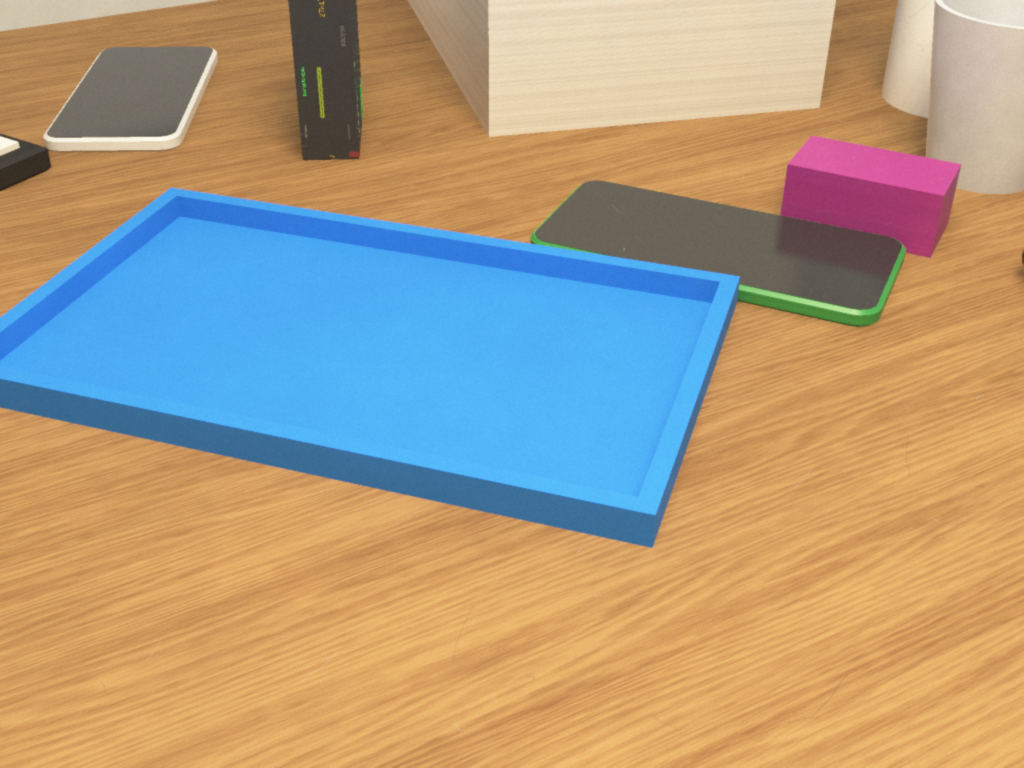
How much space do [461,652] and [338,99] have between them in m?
0.366

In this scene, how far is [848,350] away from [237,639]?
0.899 feet

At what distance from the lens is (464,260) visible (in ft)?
1.834

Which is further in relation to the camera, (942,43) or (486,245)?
(942,43)

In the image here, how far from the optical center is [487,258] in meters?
0.555

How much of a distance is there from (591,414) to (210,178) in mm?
283

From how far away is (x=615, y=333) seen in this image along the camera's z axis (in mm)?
510

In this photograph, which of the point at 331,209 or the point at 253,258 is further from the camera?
the point at 331,209

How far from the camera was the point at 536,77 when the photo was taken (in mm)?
678

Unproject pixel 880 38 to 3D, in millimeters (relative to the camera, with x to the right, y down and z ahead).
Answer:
(249, -234, 838)

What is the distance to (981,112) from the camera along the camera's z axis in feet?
1.994

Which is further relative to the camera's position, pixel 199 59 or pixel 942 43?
pixel 199 59

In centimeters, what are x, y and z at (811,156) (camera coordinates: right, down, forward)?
(14.3, -10.9, 59.2)

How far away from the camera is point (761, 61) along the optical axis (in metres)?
0.705

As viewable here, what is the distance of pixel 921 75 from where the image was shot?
0.710 metres

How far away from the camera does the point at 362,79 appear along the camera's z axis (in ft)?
2.505

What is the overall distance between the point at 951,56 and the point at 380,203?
0.289m
